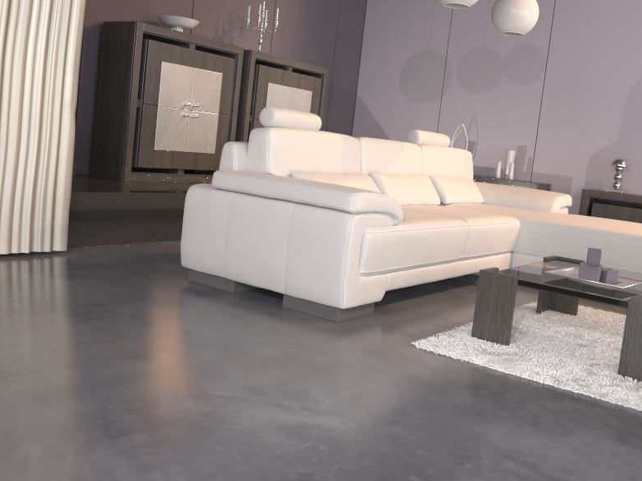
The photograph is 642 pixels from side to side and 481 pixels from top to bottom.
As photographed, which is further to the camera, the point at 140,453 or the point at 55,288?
the point at 55,288

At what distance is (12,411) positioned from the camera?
174 centimetres

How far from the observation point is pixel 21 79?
338cm

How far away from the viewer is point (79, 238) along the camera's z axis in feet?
13.1

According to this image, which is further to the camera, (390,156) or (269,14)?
(269,14)

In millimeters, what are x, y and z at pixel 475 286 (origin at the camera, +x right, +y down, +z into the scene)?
(864, 256, 4137)

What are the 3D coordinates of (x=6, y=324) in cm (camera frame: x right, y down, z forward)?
(-104, 28, 242)

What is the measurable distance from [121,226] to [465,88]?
13.3ft

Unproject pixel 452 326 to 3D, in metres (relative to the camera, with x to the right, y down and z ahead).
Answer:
(0.55, 0.36, 3.12)

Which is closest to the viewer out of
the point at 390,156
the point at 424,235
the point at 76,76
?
the point at 424,235

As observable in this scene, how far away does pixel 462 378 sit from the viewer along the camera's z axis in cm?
240

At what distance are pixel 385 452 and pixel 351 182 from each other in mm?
2153

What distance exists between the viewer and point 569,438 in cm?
198

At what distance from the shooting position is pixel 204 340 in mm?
2503

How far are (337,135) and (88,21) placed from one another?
220cm

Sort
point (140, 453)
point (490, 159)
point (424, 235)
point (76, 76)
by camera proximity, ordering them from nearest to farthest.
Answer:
1. point (140, 453)
2. point (424, 235)
3. point (76, 76)
4. point (490, 159)

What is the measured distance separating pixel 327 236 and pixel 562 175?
426cm

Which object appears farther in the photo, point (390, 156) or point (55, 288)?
point (390, 156)

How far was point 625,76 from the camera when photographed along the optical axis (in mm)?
6217

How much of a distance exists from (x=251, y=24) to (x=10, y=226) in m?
3.44

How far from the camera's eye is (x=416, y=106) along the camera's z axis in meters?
7.36

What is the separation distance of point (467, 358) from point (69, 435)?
143 centimetres

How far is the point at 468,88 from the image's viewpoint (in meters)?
7.04
